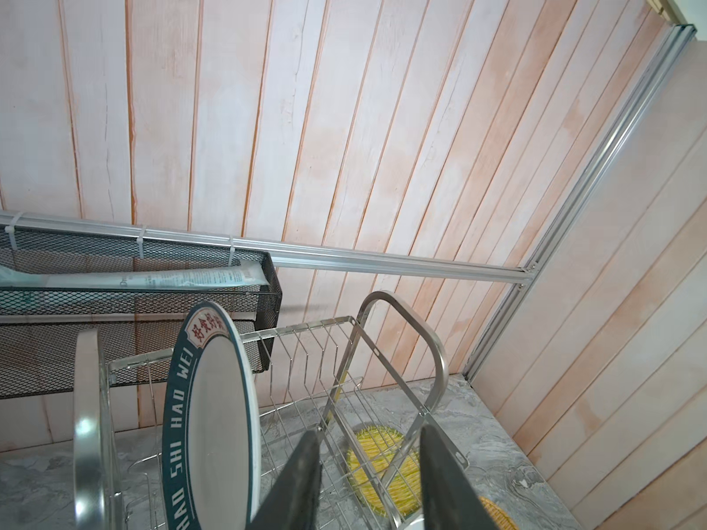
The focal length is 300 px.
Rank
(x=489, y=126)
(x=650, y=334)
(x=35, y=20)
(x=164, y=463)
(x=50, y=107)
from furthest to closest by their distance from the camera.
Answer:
(x=650, y=334) > (x=489, y=126) > (x=50, y=107) > (x=35, y=20) > (x=164, y=463)

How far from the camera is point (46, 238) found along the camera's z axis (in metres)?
0.359

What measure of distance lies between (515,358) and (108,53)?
103.1 centimetres

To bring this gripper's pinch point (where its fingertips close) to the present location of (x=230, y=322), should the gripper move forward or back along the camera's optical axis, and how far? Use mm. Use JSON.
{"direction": "forward", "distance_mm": 121}

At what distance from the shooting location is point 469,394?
34.78 inches

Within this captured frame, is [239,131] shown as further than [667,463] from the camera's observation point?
No

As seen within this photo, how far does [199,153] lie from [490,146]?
522 millimetres

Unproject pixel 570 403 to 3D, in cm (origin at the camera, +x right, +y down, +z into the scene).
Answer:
(56.4, 33.6, 73.2)

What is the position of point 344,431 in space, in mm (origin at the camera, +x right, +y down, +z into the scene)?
(-14, 270, 511)

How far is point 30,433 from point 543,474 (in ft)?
3.641

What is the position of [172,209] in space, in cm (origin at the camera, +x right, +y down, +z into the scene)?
(-25.4, -7.3, 43.8)

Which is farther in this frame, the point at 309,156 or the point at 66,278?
the point at 309,156

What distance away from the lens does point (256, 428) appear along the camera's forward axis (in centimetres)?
17.3

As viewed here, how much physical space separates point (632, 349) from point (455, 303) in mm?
397

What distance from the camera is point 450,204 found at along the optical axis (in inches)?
24.73

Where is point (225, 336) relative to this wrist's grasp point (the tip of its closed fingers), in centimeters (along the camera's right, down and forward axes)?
(-10.0, -0.2, 13.1)

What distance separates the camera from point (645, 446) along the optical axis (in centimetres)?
60.3

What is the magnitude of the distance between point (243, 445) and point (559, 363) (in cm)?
85.7

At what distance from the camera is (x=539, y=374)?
2.626 feet

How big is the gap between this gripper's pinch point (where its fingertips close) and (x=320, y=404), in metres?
0.677

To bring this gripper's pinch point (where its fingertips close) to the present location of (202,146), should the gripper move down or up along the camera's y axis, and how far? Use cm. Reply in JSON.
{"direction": "up", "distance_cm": 20.1}

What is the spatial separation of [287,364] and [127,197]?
41.1 cm

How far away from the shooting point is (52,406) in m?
0.492

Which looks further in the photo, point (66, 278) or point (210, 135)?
point (210, 135)

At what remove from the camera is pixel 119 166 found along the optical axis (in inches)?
15.42

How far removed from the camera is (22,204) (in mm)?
373

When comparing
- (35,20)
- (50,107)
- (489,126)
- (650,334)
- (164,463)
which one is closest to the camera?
(164,463)
